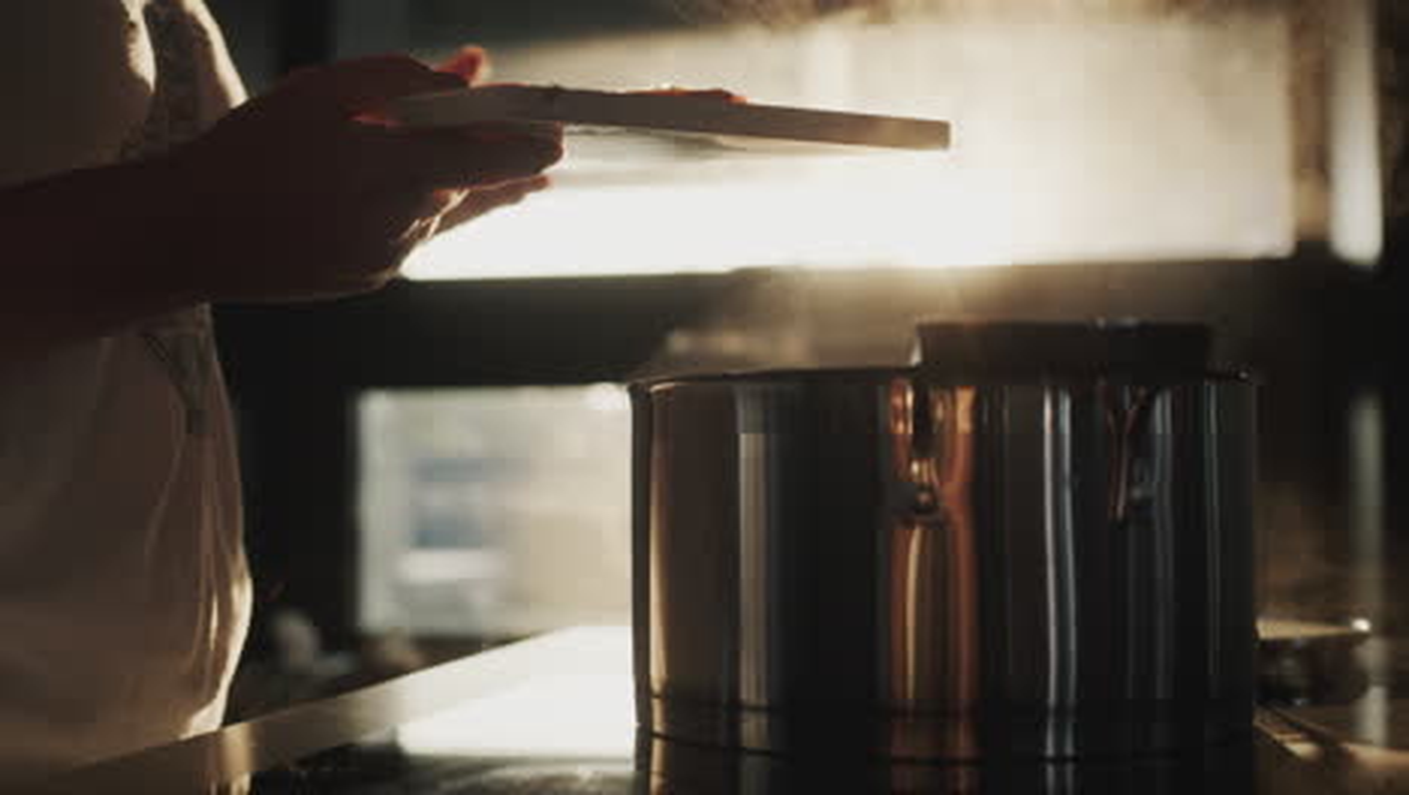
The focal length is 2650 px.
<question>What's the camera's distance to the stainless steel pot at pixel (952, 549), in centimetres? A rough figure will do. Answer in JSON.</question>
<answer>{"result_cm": 107}</answer>
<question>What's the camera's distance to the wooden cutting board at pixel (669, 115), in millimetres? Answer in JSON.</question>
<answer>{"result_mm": 1167}</answer>
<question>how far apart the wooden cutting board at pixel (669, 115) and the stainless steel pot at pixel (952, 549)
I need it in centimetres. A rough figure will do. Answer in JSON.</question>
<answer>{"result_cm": 24}</answer>
